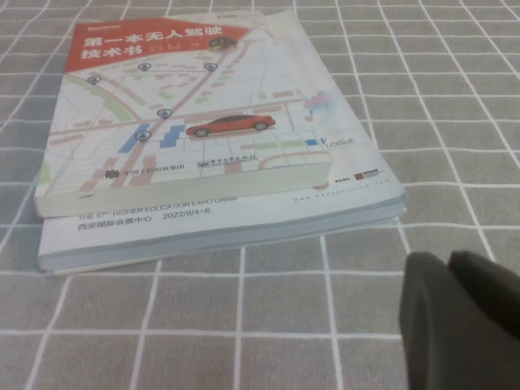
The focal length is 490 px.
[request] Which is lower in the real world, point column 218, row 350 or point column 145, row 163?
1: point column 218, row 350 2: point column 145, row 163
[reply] 1
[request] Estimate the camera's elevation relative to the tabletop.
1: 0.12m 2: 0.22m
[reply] 2
